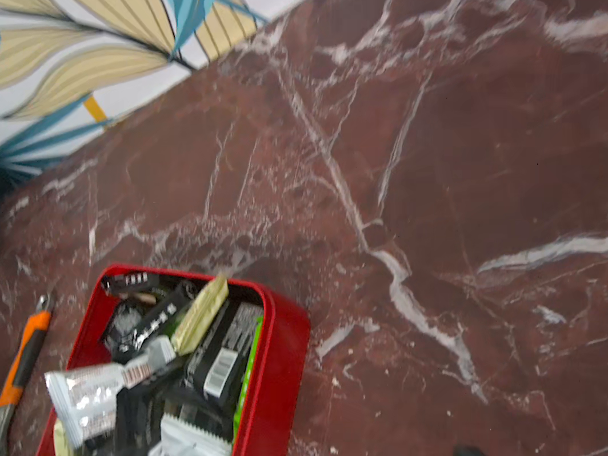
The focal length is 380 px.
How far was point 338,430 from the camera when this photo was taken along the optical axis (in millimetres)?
253

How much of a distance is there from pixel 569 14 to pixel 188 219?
0.352 meters

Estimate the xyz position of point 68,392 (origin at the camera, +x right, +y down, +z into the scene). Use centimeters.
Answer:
(-17.6, 11.5, 27.8)

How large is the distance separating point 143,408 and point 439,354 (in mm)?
196

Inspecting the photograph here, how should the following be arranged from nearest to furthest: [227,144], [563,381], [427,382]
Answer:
[563,381]
[427,382]
[227,144]

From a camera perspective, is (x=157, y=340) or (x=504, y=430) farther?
(x=157, y=340)

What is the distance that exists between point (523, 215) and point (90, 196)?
0.484 meters

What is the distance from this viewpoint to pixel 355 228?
0.989ft

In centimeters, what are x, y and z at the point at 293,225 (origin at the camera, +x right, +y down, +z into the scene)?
(-1.0, -0.1, 32.9)

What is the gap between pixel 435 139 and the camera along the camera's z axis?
29.8 cm

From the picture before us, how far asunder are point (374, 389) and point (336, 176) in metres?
0.159

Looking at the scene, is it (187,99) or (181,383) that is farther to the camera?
(187,99)

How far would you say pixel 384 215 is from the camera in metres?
0.294

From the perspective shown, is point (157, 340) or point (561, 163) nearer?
point (561, 163)

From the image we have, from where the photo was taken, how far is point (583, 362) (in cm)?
20.9

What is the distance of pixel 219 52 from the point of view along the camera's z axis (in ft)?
1.636

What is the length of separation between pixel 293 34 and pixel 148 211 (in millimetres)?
239

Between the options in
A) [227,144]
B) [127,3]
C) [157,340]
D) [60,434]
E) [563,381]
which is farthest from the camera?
[127,3]

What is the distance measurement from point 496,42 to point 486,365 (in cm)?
22.5

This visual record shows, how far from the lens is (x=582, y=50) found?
0.271 metres

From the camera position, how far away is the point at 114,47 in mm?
473

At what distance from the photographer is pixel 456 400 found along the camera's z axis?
229 millimetres

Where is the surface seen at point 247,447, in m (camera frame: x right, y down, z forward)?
(-0.034, 0.121, 0.222)
